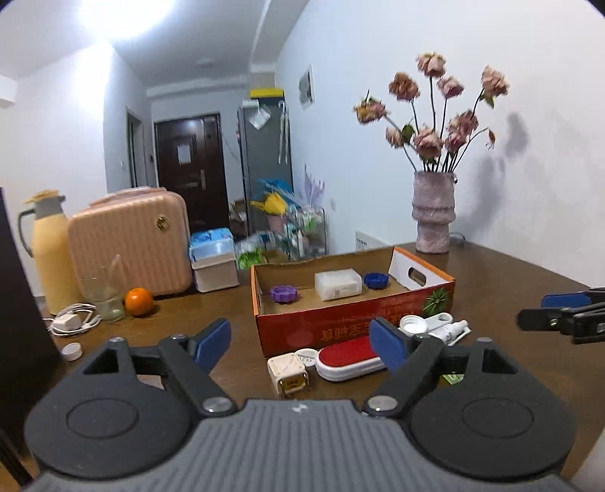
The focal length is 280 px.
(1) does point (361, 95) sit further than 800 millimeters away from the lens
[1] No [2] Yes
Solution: [2] Yes
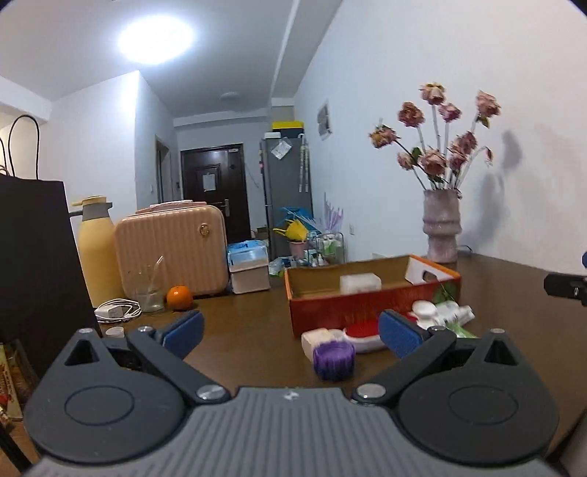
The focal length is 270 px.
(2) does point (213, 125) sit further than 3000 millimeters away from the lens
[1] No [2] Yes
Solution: [2] Yes
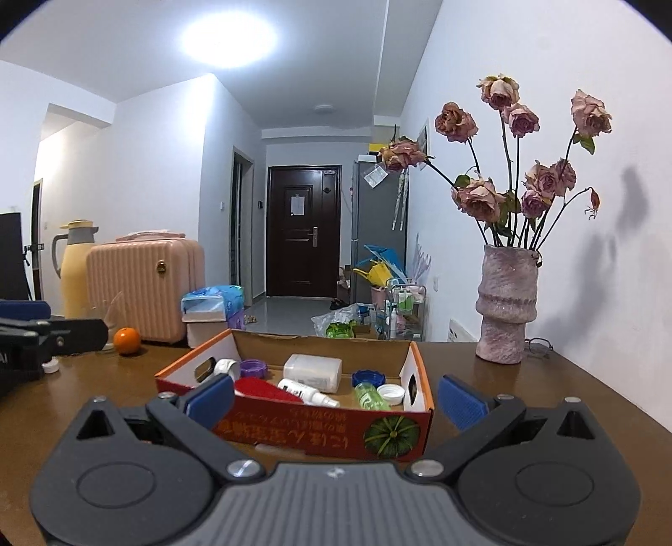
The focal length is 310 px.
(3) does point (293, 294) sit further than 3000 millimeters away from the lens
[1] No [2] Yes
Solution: [2] Yes
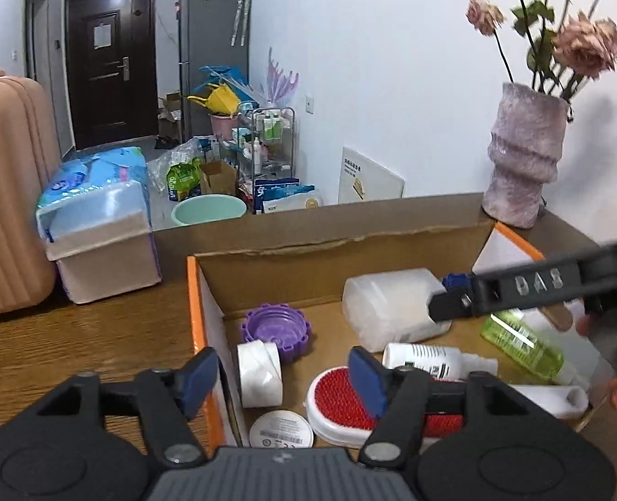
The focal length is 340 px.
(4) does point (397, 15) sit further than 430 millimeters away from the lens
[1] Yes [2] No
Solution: [1] Yes
